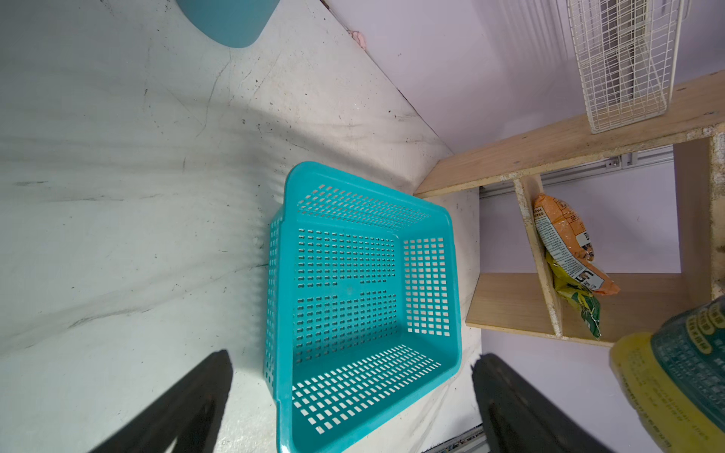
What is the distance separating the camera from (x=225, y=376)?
0.300 ft

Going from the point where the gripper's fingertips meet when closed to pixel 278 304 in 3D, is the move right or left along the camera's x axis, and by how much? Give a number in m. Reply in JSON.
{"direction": "left", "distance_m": 0.068}

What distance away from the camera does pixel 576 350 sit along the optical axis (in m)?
0.689

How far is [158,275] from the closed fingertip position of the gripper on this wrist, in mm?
240

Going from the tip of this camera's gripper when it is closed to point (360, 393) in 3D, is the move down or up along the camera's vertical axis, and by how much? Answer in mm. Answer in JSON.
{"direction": "down", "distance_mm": 139}

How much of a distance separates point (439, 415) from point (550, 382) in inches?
15.49

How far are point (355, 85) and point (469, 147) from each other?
42.0cm

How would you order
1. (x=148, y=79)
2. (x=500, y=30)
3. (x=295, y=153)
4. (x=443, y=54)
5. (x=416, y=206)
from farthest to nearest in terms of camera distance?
(x=443, y=54) → (x=500, y=30) → (x=416, y=206) → (x=295, y=153) → (x=148, y=79)

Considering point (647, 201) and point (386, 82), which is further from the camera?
point (647, 201)

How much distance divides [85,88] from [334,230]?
11.65 inches

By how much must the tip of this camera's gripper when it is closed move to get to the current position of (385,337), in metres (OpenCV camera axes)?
(0.050, 0.141, 0.360)

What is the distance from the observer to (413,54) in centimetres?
51.3

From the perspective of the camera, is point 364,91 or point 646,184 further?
point 646,184

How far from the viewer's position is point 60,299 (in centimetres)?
19.7

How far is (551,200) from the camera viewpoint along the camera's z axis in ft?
1.520

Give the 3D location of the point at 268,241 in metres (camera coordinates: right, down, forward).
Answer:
(-0.114, 0.021, 0.324)

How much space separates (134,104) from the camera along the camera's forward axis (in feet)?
0.801

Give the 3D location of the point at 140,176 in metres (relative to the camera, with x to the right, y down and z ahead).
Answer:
(-0.207, -0.042, 0.241)

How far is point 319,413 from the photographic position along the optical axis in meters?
0.261

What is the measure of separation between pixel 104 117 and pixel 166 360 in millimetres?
215

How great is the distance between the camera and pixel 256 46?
1.137 feet

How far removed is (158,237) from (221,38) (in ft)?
0.751

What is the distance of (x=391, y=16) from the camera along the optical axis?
1.491 feet

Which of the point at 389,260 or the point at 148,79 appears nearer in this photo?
the point at 148,79

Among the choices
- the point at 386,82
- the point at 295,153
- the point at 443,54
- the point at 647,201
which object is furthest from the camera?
the point at 647,201

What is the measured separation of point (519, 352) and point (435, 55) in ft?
2.670

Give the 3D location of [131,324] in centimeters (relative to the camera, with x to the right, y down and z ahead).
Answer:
(-20.0, 8.4, 22.4)
